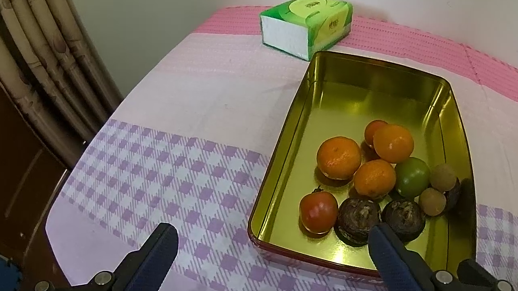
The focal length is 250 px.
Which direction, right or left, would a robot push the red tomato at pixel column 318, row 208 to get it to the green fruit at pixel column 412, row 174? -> Right.
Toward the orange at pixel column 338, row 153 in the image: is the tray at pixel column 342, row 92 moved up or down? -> Down.
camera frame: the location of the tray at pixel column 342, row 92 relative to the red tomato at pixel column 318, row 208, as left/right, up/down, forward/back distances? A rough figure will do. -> 5 cm right, 12 cm up, 11 cm forward.
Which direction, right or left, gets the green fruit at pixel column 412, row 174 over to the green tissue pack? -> Left.
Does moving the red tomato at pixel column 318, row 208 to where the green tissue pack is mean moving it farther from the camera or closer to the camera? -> Farther.
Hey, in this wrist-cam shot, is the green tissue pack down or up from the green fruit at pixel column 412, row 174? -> Up.
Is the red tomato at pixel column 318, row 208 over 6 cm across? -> No.
